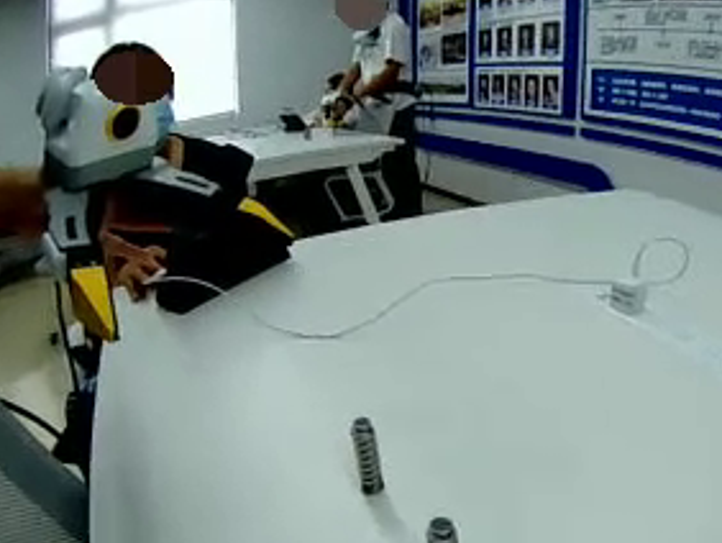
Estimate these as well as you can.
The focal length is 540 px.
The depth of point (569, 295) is 24.7 in.
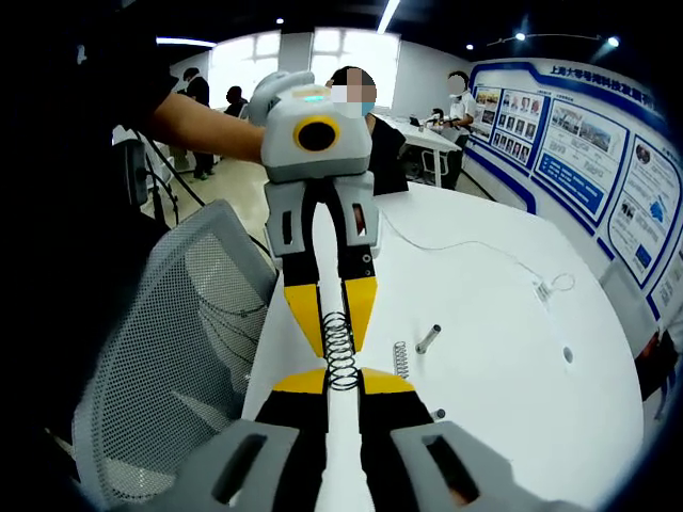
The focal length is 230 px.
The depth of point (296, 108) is 4.2 in.
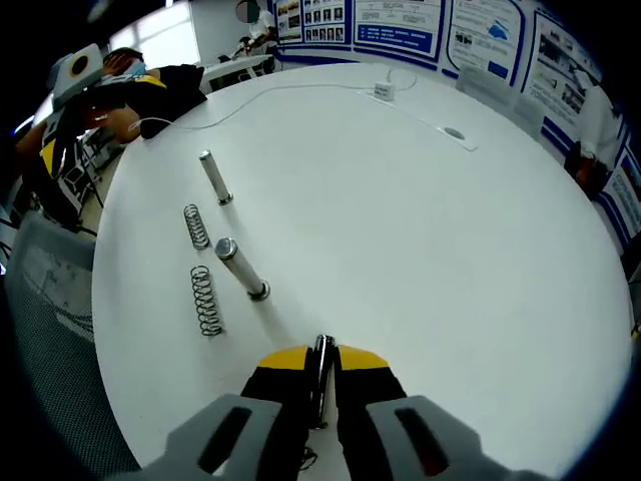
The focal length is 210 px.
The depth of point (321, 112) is 11.9 in.
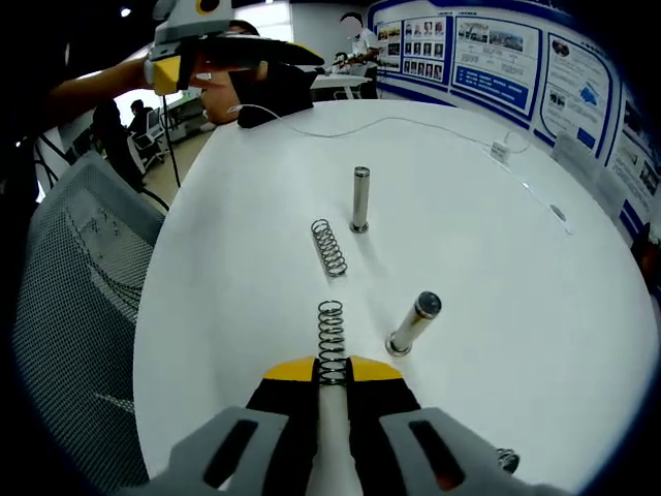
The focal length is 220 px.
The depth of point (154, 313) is 5.5 in.
